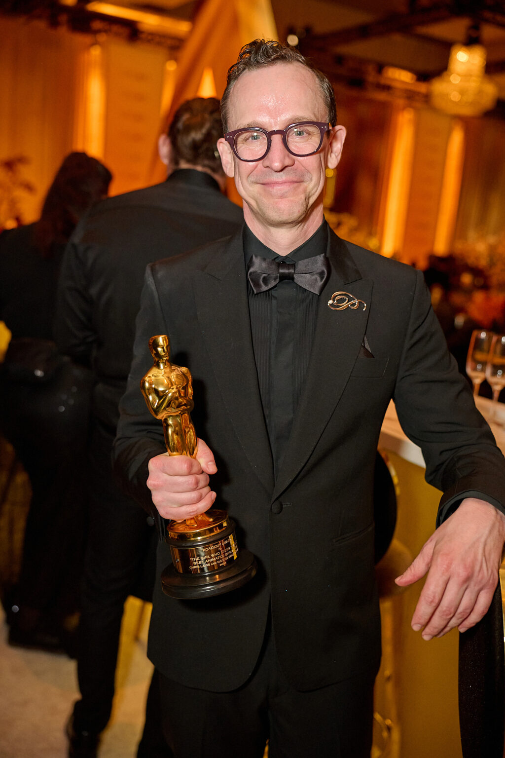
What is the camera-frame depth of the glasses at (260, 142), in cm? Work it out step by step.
Edges: (225, 140), (330, 128)
Physical size across the view: about 15.4 cm
Size in the image = sqrt((330 - 225)^2 + (140 - 128)^2) = 106 px
Focal length: about 740 px
Depth = focal length * physical size / size in the image = 740 * 15.4 / 106 = 107.5 cm
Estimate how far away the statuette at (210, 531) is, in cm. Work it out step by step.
Edges: (165, 335), (194, 600)
Physical size across the view: about 36.0 cm
Size in the image = sqrt((194 - 165)^2 + (600 - 335)^2) = 267 px
Depth = focal length * physical size / size in the image = 740 * 36.0 / 267 = 99.8 cm
